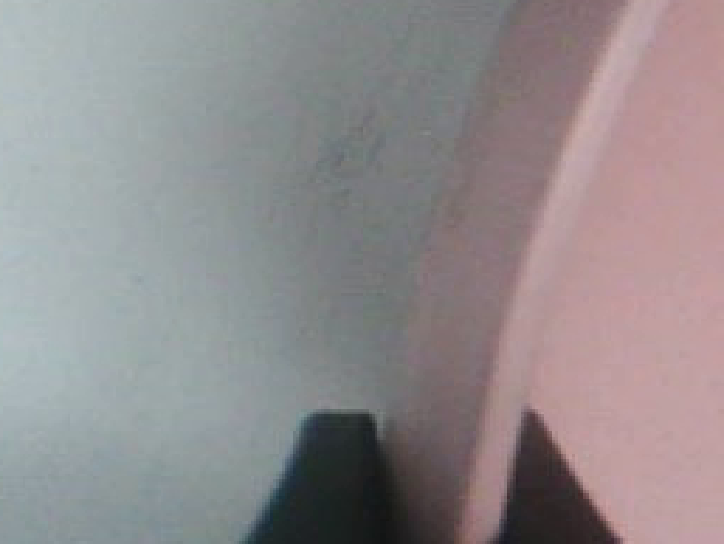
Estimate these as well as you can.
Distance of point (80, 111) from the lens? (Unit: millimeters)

211 mm.

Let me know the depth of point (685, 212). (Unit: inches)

5.1 in.

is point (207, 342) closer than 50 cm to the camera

Yes.

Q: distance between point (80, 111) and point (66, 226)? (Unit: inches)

0.7 in.

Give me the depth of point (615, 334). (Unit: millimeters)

126 mm.

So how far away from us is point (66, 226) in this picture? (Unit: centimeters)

21.5 cm.

